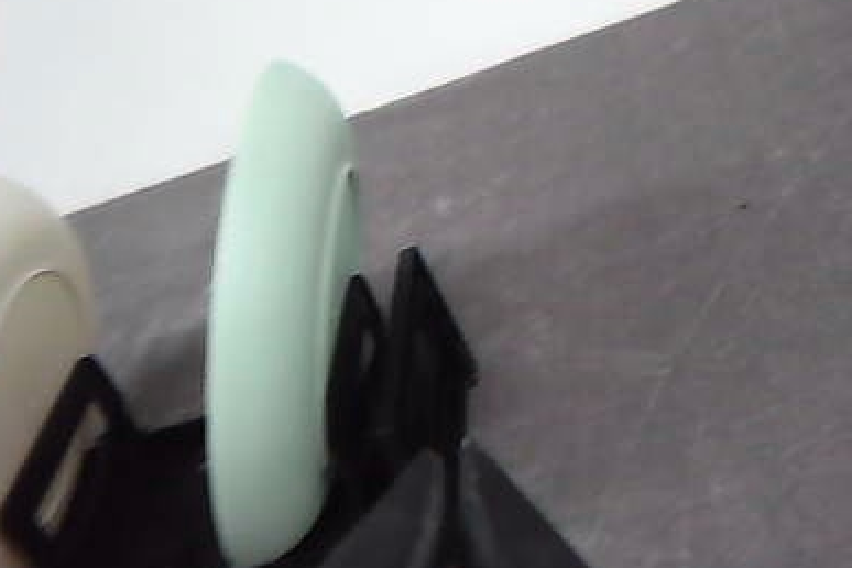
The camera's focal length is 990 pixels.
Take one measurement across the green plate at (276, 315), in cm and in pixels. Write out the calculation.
Physical size ≈ 17.7 cm
Opposite edges: (250, 567), (308, 72)
Size in the image = √((308 − 250)² + (567 − 72)²) = 498 px
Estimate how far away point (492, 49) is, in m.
0.769
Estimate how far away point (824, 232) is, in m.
0.466
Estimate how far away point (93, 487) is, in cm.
46.9
